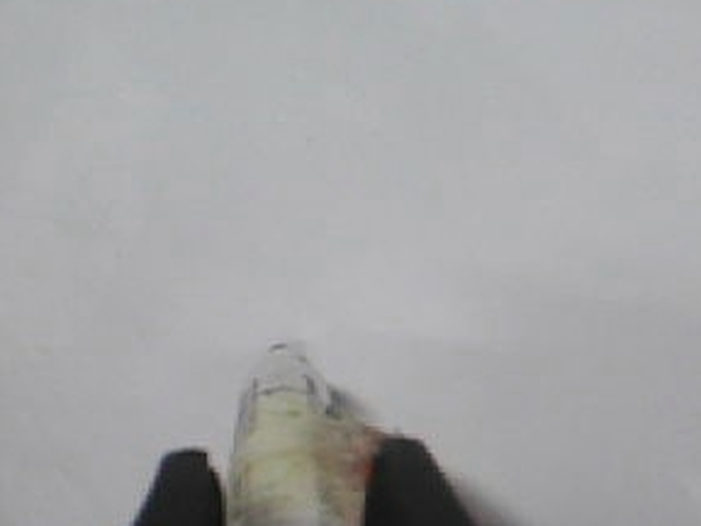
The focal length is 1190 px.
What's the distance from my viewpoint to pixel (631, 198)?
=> I'd say 172mm.
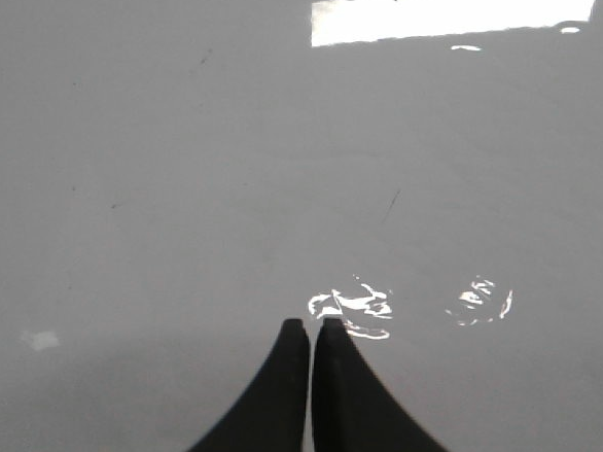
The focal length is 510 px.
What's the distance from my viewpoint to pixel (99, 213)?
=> I'd say 204mm.
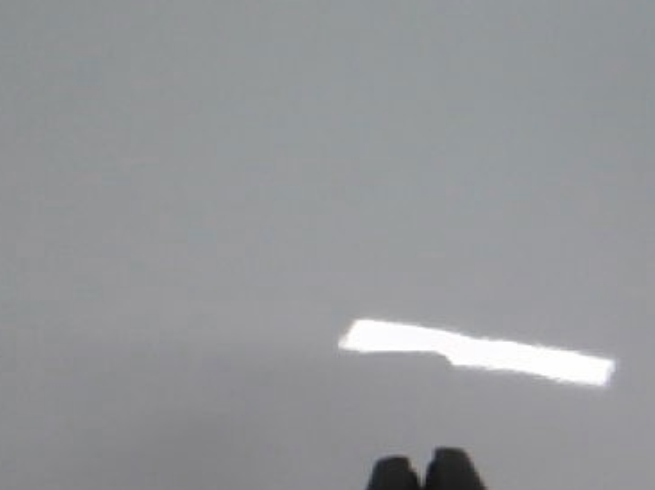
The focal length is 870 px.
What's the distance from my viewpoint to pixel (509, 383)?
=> I'd say 193mm.
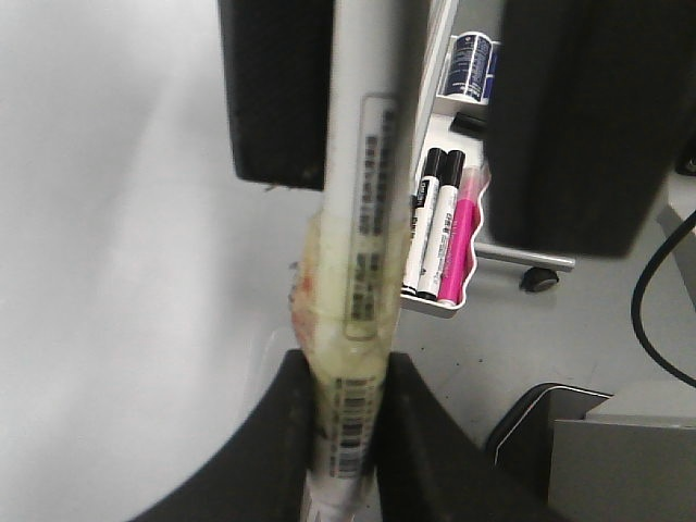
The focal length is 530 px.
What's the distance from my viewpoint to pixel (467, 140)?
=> I'd say 465mm.
